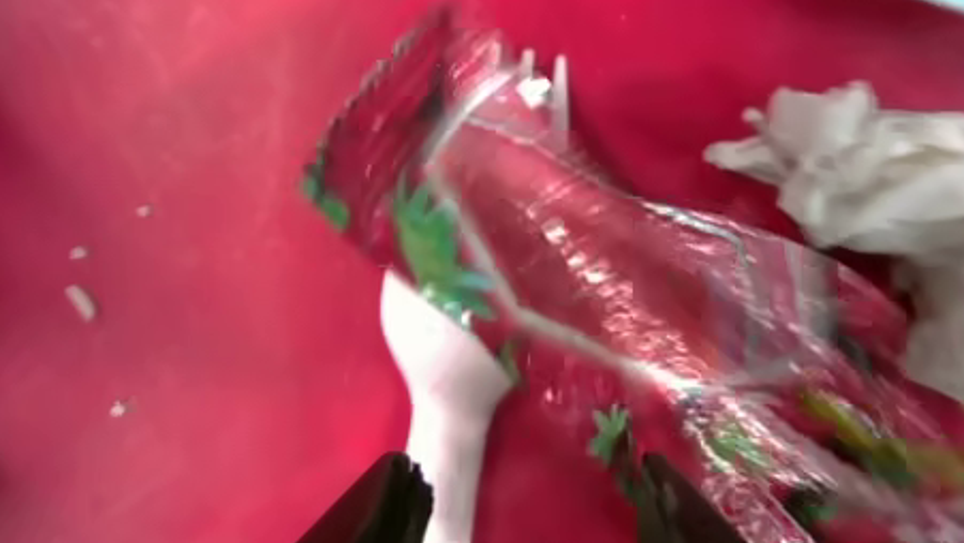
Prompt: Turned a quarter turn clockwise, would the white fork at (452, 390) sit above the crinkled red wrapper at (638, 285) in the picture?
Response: yes

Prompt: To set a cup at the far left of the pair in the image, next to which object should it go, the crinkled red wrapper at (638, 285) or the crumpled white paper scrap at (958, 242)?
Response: the crinkled red wrapper

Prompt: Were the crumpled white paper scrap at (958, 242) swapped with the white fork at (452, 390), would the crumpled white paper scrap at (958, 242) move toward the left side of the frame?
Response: yes

